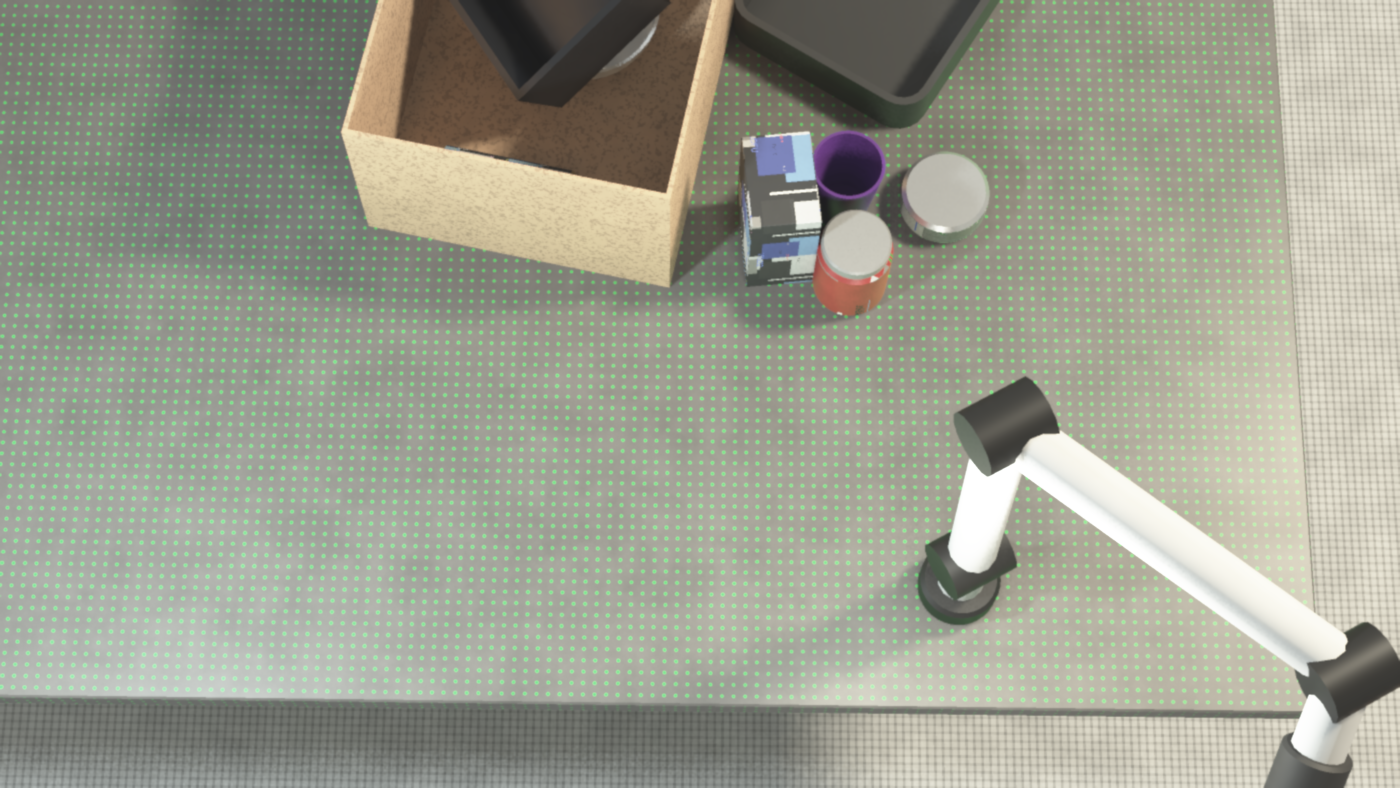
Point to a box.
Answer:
(778, 208)

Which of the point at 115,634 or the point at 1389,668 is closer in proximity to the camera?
the point at 1389,668

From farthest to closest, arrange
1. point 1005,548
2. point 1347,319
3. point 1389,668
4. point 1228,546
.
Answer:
point 1347,319 > point 1228,546 > point 1005,548 > point 1389,668

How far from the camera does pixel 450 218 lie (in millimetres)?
2394

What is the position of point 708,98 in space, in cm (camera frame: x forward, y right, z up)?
(244.0, 0.8, 28.6)

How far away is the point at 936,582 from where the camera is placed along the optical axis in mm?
2318

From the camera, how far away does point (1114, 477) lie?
1.929 meters

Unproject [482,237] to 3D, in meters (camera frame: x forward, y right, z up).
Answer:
(2.423, -0.209, 0.150)

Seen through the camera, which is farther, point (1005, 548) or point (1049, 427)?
point (1005, 548)

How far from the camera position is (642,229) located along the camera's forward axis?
2.317 m

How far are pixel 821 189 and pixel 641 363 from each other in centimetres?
24.0

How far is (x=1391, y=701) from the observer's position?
327.7 centimetres

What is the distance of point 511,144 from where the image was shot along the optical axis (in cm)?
248.6

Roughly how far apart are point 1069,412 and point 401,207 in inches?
26.18

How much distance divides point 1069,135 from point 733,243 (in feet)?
1.159

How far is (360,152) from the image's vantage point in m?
2.286

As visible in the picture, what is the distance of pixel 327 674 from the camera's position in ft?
7.609

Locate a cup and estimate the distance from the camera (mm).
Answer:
[847, 172], 2453 mm

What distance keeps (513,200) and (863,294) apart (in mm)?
342
